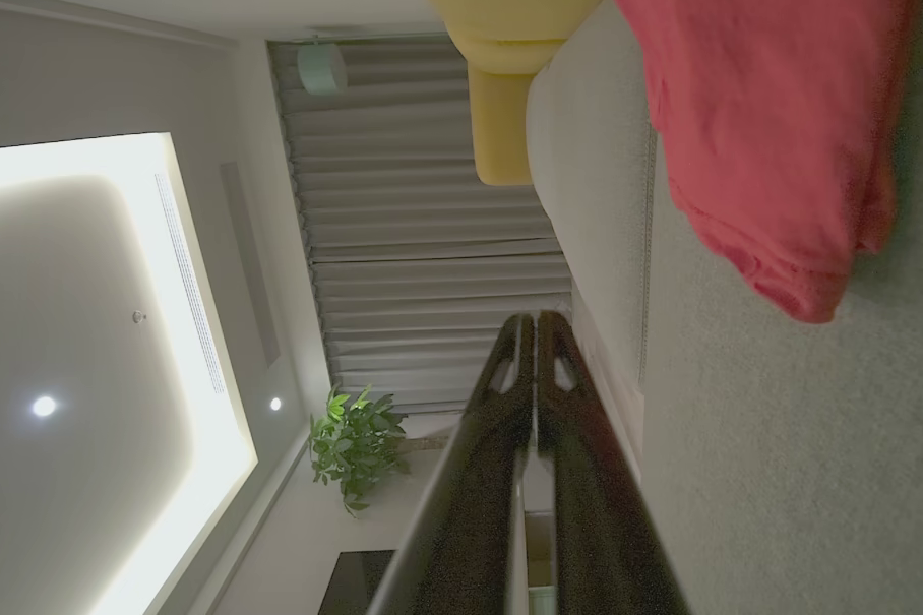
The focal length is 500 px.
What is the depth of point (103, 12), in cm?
213.6
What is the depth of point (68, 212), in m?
2.095
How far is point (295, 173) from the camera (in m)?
3.666
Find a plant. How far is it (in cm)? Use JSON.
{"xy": [355, 435], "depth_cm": 342.5}
